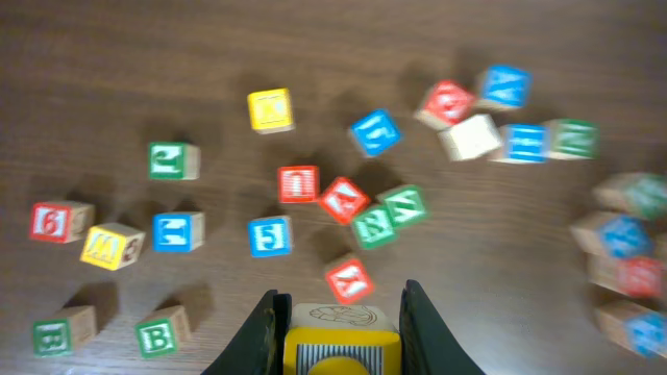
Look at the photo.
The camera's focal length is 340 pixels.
From the camera's view, which side of the yellow-faced cube seen at (115, 241) should you push, right or left, to slide it away from the red-faced cube seen at (297, 177)?
right
If the yellow-faced cube seen at (115, 241) and the yellow cube seen at (269, 104) were both pushed leftward across the camera's view, which of the yellow cube seen at (269, 104) or the yellow-faced cube seen at (115, 241) would be in the lead?
the yellow-faced cube
If you cropped rows off the top of the photo one at a time, which of the yellow cube seen at (269, 104) or the yellow-faced cube seen at (115, 241) would disappear first?
the yellow cube
